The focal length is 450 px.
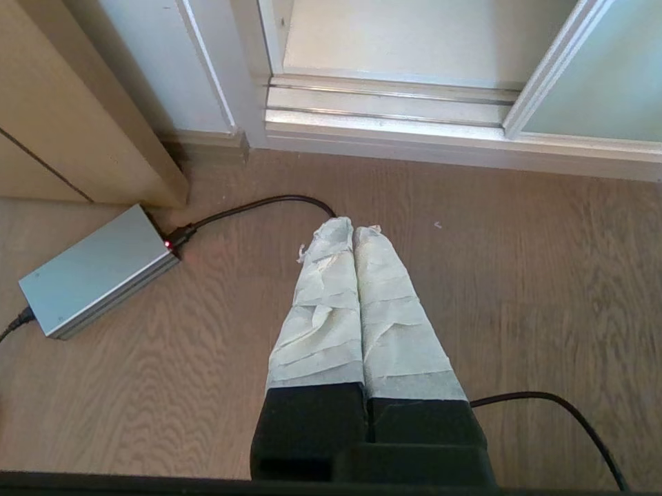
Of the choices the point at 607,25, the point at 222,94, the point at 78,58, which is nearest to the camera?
the point at 78,58

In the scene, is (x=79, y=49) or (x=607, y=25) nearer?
(x=79, y=49)

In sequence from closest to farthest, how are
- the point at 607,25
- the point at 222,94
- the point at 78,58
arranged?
1. the point at 78,58
2. the point at 607,25
3. the point at 222,94

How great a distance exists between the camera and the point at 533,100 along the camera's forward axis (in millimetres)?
610

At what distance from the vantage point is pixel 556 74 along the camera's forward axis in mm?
562

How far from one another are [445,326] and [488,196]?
0.746ft

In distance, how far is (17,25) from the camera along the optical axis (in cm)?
33.7

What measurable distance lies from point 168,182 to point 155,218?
11.8 cm

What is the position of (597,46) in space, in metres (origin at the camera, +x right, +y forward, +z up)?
(0.295, 0.522, 0.224)

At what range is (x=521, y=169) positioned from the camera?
76.3cm

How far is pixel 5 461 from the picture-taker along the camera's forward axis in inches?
24.04

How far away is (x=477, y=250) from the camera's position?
0.721 metres

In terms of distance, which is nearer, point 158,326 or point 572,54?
point 572,54

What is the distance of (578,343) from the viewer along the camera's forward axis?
2.228ft

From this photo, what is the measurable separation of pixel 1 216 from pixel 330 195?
1.802 feet

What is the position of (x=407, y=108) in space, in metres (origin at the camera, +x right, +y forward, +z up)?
(0.118, 0.717, 0.218)

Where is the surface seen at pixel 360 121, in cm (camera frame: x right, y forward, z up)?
(4.4, 70.9, 19.6)

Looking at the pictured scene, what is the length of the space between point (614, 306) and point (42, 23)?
2.570ft

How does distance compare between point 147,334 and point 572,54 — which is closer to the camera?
point 572,54

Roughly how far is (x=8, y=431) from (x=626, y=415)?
877mm

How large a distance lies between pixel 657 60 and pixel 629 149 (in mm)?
192

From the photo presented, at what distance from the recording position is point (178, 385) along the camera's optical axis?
648mm

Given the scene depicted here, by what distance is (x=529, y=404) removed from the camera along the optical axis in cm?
65.0
